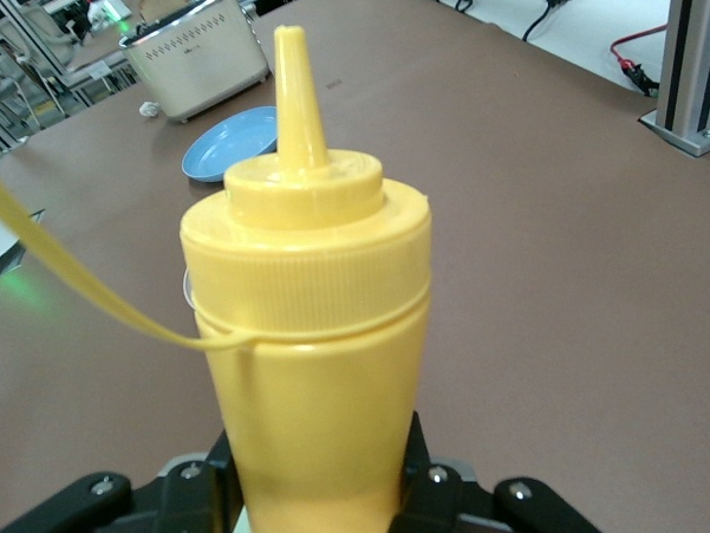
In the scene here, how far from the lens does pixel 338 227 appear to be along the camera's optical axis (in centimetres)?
8.2

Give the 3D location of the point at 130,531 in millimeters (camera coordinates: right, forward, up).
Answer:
(-51, 103, -60)

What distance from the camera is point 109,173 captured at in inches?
37.23

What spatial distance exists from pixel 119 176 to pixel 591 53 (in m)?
0.857

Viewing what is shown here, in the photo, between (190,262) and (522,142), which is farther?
(522,142)

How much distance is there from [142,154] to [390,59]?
1.775 ft

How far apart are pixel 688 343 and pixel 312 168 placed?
0.351 meters

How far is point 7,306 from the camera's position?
717 millimetres

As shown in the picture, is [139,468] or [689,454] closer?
[689,454]

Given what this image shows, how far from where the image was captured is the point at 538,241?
0.435 m

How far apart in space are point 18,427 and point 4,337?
203mm

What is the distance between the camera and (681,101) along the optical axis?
432 mm

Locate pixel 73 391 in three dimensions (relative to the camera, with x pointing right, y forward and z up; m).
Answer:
(-0.324, 0.524, -0.144)

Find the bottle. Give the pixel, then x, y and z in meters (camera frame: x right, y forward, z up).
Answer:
(311, 339), at (-0.008, 0.083, -0.013)

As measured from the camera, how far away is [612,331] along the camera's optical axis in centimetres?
35.0

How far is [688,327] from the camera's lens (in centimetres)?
33.1

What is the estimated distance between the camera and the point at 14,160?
1.275 m

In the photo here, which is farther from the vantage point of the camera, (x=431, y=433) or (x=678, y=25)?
(x=678, y=25)
